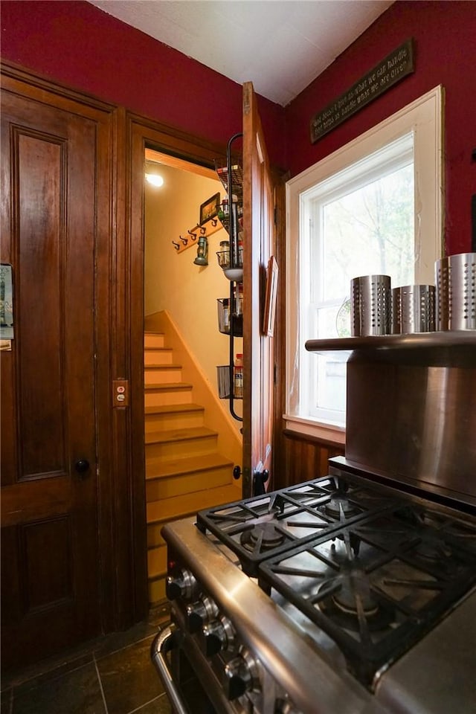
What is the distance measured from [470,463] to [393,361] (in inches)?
14.2

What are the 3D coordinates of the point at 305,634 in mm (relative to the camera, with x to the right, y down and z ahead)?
(106, 436, 518)

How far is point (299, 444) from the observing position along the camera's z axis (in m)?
1.81

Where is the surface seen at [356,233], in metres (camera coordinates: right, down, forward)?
(0.60, -0.63, 1.67)

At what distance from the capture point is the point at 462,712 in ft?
1.28

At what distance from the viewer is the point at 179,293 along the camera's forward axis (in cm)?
346

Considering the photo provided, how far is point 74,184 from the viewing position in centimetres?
142

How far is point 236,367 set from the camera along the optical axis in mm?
1796

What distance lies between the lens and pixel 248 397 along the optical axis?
1.15 metres

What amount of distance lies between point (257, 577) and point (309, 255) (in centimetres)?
164

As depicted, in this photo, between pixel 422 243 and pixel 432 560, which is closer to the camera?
pixel 432 560

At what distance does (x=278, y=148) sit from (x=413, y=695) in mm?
2289

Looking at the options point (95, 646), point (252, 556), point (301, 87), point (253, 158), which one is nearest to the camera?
point (252, 556)

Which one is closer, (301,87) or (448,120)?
(448,120)

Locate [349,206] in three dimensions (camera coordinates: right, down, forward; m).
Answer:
(0.58, -0.78, 1.71)

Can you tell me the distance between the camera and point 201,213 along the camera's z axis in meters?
2.94

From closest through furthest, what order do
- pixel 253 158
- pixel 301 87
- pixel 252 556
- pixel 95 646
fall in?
pixel 252 556
pixel 253 158
pixel 95 646
pixel 301 87

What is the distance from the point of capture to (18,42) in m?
1.29

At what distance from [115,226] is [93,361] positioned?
0.62 metres

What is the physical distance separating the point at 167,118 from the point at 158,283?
257cm

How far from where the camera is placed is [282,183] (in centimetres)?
196

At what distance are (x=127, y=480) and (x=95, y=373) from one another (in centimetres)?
52
